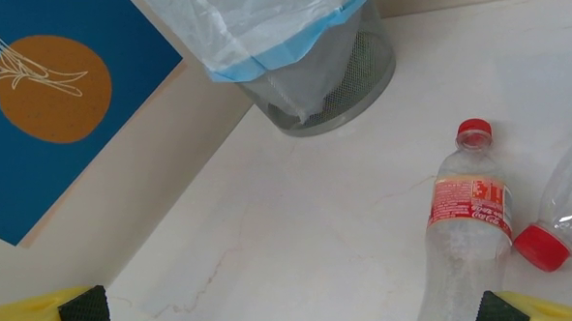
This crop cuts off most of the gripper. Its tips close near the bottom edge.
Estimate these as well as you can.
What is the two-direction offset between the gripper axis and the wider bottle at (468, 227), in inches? Right by 5.1 in, down by 3.5 in.
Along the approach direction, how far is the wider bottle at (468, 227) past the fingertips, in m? Approx. 0.162 m.
